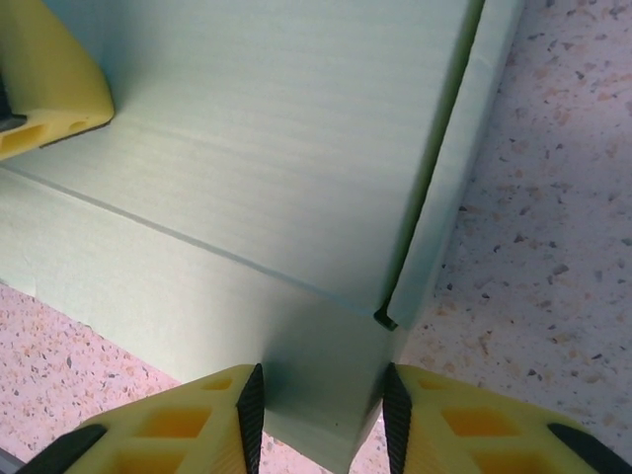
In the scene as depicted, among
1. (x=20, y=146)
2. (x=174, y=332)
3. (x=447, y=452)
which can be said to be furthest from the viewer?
(x=174, y=332)

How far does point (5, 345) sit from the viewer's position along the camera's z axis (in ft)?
0.66

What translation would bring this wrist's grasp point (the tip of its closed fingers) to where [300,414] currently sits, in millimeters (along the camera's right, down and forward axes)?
(-6, 9, 4)

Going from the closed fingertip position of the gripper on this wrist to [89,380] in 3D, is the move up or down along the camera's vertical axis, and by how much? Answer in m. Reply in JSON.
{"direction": "down", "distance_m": 0.029}

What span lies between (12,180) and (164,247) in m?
0.07

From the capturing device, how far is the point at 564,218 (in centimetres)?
9.9

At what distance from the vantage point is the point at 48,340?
0.19 m

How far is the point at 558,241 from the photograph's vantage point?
9.9 cm

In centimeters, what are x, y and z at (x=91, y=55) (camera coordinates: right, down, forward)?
(-6.5, -5.3, 11.0)

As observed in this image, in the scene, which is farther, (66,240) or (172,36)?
(66,240)

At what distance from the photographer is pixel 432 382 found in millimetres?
78

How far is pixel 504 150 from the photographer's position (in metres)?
0.10

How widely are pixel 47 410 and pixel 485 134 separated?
0.23m

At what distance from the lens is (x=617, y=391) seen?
9.5 centimetres

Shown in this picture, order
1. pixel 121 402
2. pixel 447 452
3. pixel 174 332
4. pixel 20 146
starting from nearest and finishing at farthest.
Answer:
pixel 447 452
pixel 20 146
pixel 174 332
pixel 121 402

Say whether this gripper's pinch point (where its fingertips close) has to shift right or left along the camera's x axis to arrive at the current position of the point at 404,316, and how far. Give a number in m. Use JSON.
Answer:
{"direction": "right", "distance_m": 0.018}

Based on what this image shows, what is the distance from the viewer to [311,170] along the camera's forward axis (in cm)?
8.8

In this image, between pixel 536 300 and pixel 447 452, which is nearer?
pixel 447 452

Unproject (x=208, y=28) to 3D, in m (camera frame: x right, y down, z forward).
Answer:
(-0.027, -0.053, 0.095)

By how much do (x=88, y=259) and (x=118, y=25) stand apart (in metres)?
0.07

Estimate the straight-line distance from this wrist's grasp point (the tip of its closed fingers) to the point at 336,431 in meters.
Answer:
0.01

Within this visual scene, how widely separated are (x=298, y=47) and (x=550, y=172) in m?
0.07

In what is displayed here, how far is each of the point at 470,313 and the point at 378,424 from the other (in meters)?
0.04

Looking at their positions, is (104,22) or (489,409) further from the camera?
(104,22)

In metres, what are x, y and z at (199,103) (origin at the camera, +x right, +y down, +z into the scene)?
(-0.030, -0.035, 0.098)

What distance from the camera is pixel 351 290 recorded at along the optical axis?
0.09m

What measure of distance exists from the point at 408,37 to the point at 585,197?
0.06m
